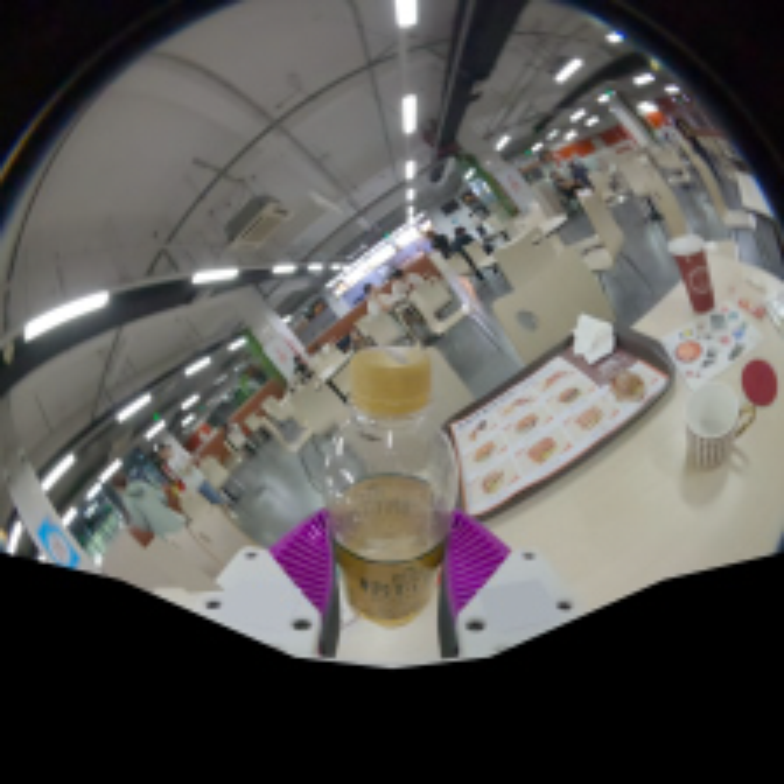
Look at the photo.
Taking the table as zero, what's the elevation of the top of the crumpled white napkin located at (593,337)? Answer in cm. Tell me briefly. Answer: It reaches 3.4 centimeters.
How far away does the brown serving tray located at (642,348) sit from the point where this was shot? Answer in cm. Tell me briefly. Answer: About 35.4 centimeters from the camera.
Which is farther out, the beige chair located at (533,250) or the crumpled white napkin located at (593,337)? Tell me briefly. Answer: The beige chair, by depth.
